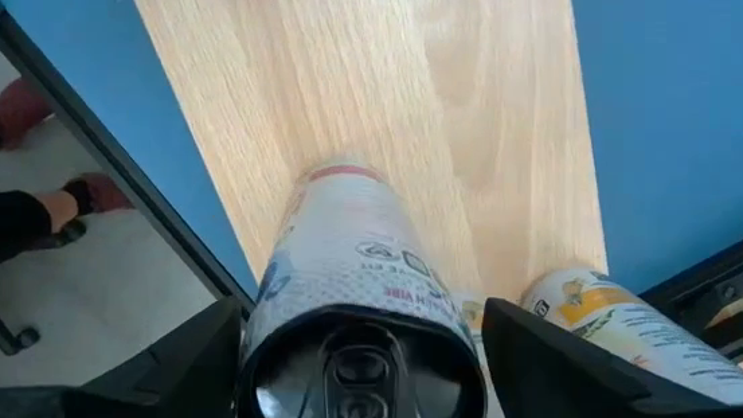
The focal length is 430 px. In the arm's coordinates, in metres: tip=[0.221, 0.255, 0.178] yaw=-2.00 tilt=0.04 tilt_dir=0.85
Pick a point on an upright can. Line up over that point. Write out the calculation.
Upright can: pixel (356, 338)
Going straight down, the gripper lands at: (370, 315)
Gap right in the image ≈ -0.004 m
Gap up in the image ≈ 0.009 m, after correcting for the viewing angle (in raw pixels, the point is below the landing spot)
Image right, in the arm's axes = (cos(yaw), sin(yaw)) = (cos(-2.00), sin(-2.00)) = (-0.416, -0.909)
Image up, in the arm's axes = (-sin(yaw), cos(yaw)) = (0.909, -0.416)
Move = gap right × image right + gap up × image up = -0.004 × (-0.416, -0.909) + 0.009 × (0.909, -0.416) = (0.010, 0.000) m
New position = tip + move = (0.221, 0.255) + (0.010, 0.000) = (0.231, 0.255) m
Length of the move = √(0.010² + 0.000²) = 0.010 m
Lined up already (within 0.02 m)? 0.010 < 0.02, so yes
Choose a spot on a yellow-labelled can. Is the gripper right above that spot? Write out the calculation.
Yellow-labelled can: pixel (605, 329)
Going straight down, the gripper lands at: (370, 315)
Gap right in the image ≈ 0.113 m
Gap up in the image ≈ -0.050 m
Image right, in the arm's axes = (cos(yaw), sin(yaw)) = (cos(-2.00), sin(-2.00)) = (-0.416, -0.909)
Image up, in the arm's axes = (-sin(yaw), cos(yaw)) = (0.909, -0.416)
Move = gap right × image right + gap up × image up = 0.113 × (-0.416, -0.909) + (-0.050) × (0.909, -0.416) = (-0.092, -0.082) m
New position = tip + move = (0.221, 0.255) + (-0.092, -0.082) = (0.129, 0.173) m
Length of the move = √((-0.092)² + (-0.082)²) = 0.123 m
Lined up (within 0.02 m)? 0.123 ≥ 0.02, so no
